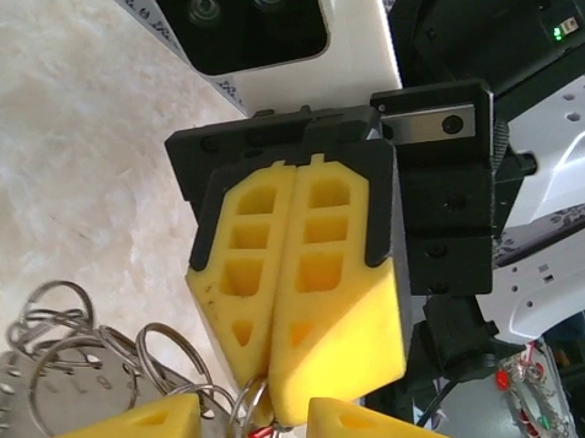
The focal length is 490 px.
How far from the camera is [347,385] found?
10.7 cm

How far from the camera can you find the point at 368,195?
0.389 feet

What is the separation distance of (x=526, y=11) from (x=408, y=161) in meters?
0.080

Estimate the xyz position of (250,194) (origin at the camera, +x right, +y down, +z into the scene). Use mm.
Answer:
(-12, -7, 131)

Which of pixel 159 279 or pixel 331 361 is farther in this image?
pixel 159 279

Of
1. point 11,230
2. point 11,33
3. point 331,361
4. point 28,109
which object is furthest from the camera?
point 11,33

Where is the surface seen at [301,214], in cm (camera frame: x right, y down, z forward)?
(0.2, -0.1, 12.1)

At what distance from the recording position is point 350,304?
0.101 metres

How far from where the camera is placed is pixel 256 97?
0.529 ft

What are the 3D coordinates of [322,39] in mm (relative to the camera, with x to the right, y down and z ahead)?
(8, -49, 136)

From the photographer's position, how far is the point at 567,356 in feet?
12.004

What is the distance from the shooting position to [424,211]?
16.0 centimetres

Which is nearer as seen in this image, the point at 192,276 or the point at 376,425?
the point at 376,425

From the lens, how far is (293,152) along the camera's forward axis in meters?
0.141

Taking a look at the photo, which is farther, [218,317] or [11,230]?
[11,230]

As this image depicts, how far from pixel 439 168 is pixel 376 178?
41 millimetres

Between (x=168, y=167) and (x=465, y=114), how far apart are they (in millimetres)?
367

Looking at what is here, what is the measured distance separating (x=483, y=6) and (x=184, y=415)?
18.2cm

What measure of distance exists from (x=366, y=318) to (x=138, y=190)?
14.14 inches

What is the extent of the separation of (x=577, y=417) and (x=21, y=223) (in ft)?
13.162

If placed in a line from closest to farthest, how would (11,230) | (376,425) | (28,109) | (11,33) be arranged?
(376,425) → (11,230) → (28,109) → (11,33)

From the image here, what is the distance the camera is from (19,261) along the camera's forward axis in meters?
0.311

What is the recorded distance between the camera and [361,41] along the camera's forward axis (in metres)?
0.139
